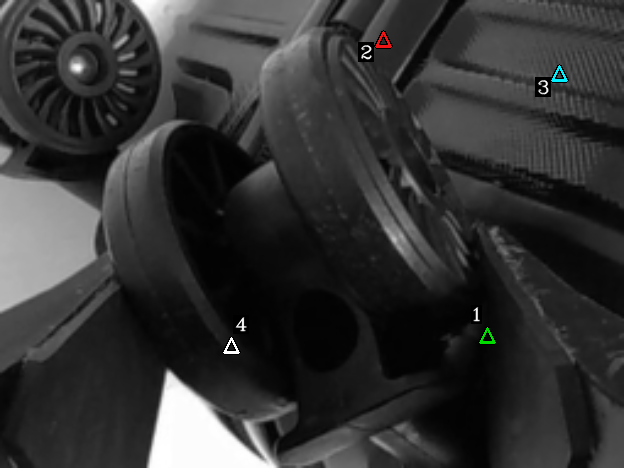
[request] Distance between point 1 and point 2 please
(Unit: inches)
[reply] 3.9
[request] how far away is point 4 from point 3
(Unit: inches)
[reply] 3.5
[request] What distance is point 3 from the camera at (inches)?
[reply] 6.1
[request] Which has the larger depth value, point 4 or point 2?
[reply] point 2
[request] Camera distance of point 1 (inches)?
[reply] 4.6
